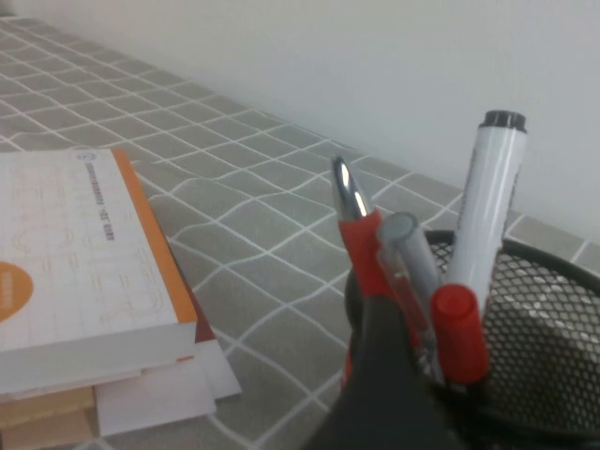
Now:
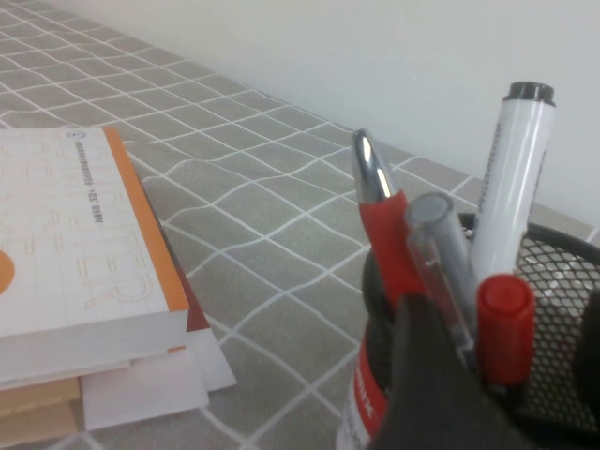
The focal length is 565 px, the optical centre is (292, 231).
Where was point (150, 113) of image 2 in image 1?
[155, 134]
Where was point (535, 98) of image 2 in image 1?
[508, 126]
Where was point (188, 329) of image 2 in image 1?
[196, 340]
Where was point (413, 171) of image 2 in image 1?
[409, 186]
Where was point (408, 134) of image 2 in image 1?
[404, 151]
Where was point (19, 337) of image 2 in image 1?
[40, 348]
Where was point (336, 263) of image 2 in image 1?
[335, 277]
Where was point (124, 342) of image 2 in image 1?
[136, 353]
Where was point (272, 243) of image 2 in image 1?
[274, 257]
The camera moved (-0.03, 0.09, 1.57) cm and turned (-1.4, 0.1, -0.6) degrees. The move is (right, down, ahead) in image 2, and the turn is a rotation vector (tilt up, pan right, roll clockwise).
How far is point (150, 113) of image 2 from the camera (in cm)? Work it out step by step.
Match in image 1: (155, 134)
Lens distortion: small
Without the rotation = (155, 134) rotated by (1.4, -0.1, 0.6) degrees = (154, 118)
Shift in y = 118 - 113 = 5 px, too small to triangulate
Depth ≈ 50.8 cm
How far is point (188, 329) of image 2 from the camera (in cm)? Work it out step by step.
Match in image 1: (196, 340)
Lens distortion: small
Without the rotation = (196, 340) rotated by (1.4, -0.1, 0.6) degrees = (194, 325)
Shift in x = 194 - 188 = 6 px, too small to triangulate
Depth ≈ 27.7 cm
